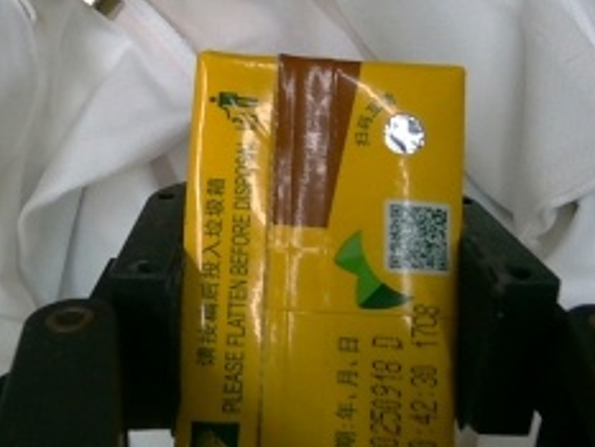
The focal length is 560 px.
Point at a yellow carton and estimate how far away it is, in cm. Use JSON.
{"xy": [325, 200], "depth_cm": 7.3}
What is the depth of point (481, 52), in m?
0.20
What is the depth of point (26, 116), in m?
0.17
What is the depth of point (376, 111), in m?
0.07
